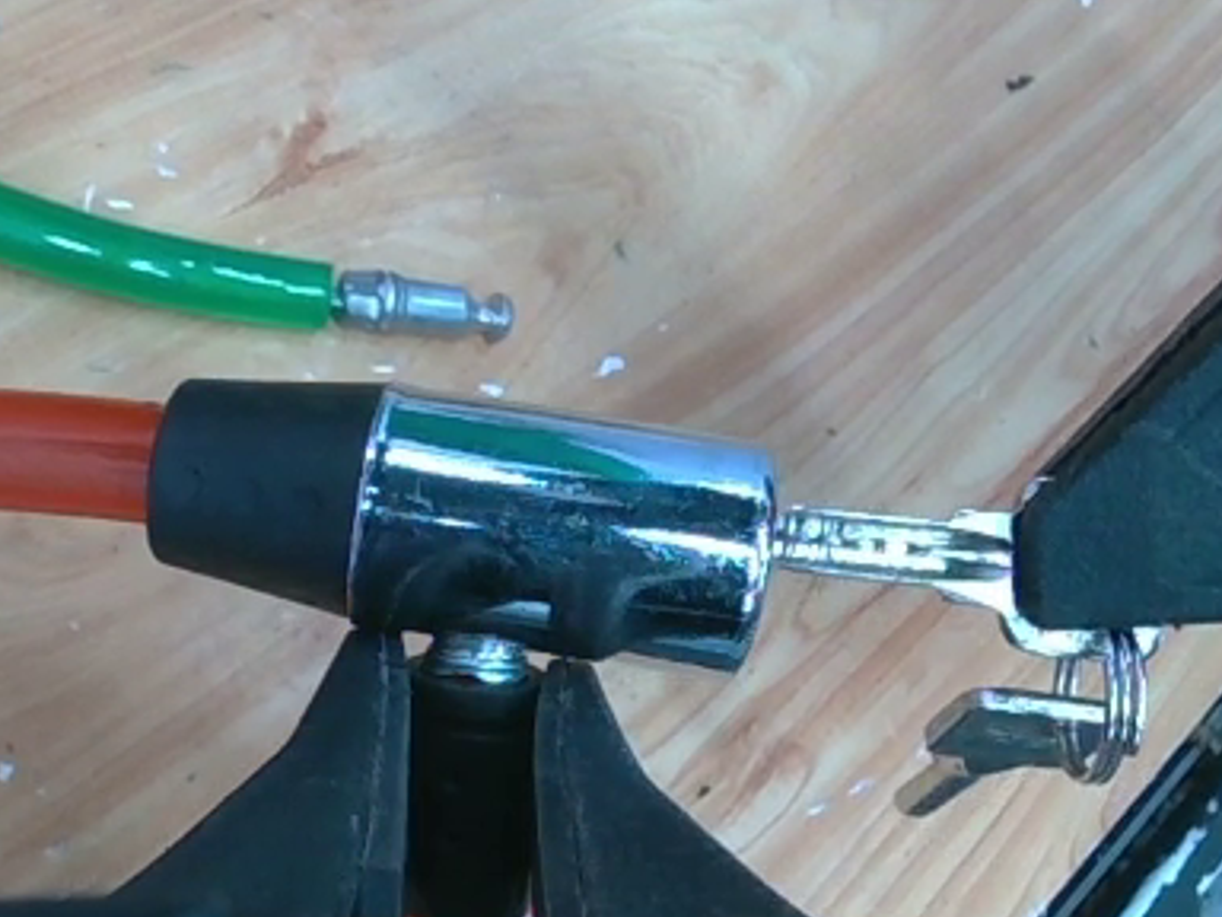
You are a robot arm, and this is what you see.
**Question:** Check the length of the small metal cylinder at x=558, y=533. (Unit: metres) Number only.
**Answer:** 0.038

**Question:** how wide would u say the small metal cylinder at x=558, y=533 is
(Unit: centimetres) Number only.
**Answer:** 2.2

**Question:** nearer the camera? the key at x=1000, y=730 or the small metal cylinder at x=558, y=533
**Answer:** small metal cylinder

